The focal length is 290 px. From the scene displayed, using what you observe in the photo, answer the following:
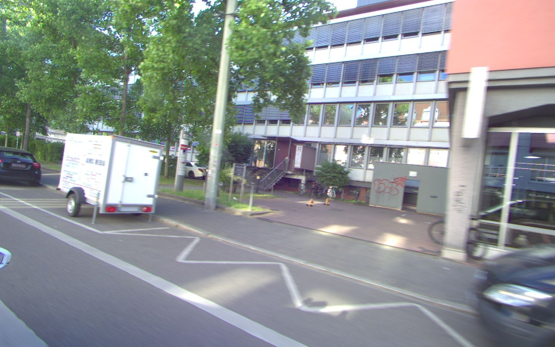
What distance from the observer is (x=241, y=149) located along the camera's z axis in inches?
886

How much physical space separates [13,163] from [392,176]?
19.6 metres

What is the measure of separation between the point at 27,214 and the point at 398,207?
18.5m

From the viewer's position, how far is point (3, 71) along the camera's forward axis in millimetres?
22693

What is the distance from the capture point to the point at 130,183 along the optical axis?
7.17 metres

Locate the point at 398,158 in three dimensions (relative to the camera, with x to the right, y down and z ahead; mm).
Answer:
(11249, -2034, 26729)

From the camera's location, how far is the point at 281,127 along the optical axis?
2723 cm

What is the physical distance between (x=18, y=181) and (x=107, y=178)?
7.48 m

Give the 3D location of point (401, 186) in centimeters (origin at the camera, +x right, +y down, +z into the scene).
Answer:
(812, 33, 1895)

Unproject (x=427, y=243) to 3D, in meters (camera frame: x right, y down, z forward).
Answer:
(4.34, 1.73, 8.30)

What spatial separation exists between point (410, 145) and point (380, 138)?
2.31 metres

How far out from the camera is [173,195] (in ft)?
40.9

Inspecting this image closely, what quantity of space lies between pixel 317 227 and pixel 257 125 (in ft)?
69.4

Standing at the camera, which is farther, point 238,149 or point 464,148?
point 238,149

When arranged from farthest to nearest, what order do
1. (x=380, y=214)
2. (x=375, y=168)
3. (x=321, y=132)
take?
(x=321, y=132) → (x=375, y=168) → (x=380, y=214)

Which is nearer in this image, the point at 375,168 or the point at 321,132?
the point at 375,168

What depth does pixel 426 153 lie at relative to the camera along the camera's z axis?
20.6m

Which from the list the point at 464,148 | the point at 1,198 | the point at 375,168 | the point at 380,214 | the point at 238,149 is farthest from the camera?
the point at 238,149

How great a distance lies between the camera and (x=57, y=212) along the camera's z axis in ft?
24.9

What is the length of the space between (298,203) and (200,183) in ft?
34.5

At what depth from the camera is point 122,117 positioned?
1603 cm

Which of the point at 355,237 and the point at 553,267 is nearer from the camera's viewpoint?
the point at 553,267

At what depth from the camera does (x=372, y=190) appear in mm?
19664
